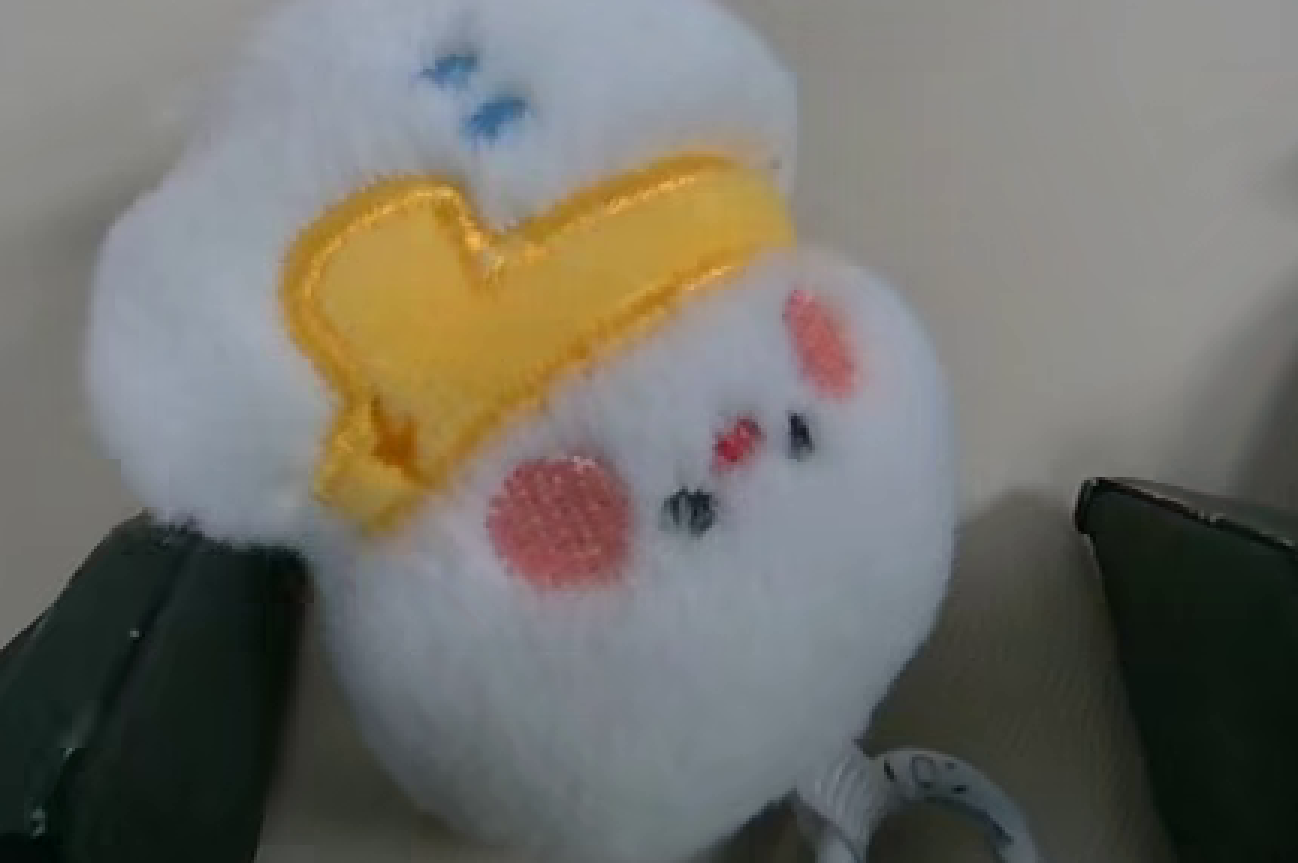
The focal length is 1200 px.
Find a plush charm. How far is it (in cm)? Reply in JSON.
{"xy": [547, 414], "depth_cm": 7.7}
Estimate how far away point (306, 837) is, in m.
0.091
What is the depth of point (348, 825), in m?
0.091
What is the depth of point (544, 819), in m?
0.077
